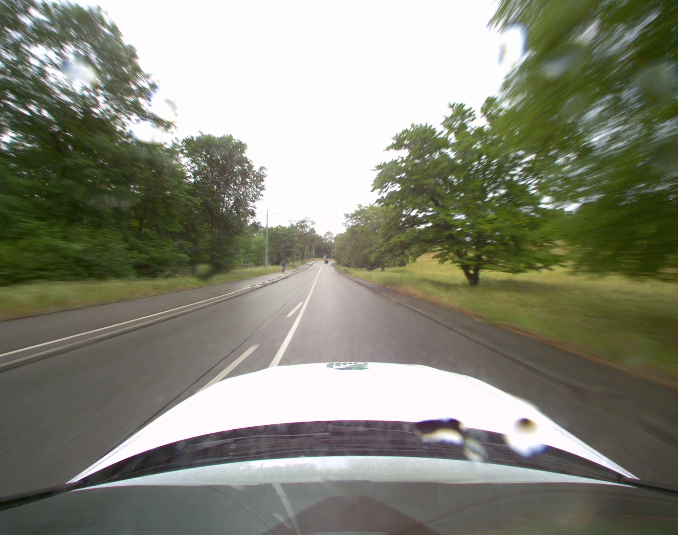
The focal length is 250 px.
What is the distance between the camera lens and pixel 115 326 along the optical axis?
628cm

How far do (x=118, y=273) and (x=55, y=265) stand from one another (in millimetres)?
2656

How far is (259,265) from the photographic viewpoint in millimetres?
46301

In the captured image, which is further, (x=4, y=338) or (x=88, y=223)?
(x=88, y=223)

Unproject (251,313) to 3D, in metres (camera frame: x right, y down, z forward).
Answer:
(-3.06, 1.57, 8.44)

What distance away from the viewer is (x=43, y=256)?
34.7ft

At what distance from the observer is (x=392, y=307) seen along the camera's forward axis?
9.45 metres

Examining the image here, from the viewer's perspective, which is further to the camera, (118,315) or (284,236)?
(284,236)

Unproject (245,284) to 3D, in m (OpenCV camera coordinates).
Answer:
(-7.26, 1.34, 18.80)

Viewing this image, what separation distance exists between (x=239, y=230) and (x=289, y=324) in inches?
898

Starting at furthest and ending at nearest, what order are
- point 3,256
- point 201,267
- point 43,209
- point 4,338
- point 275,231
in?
point 275,231, point 201,267, point 43,209, point 3,256, point 4,338

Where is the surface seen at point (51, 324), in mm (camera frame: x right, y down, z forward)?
(-7060, 1385, 6121)

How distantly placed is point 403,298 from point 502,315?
5032mm

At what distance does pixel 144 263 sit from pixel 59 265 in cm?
489

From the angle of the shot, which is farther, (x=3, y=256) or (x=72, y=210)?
(x=72, y=210)

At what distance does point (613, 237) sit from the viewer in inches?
214

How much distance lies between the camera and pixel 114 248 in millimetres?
13007

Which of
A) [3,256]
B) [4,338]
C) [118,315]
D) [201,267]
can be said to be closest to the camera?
[4,338]

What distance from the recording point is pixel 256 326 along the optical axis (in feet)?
21.6

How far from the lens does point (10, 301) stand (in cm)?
672

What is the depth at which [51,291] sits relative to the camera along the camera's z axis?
793 cm

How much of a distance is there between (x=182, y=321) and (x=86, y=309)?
3285 millimetres

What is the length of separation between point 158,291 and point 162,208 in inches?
402
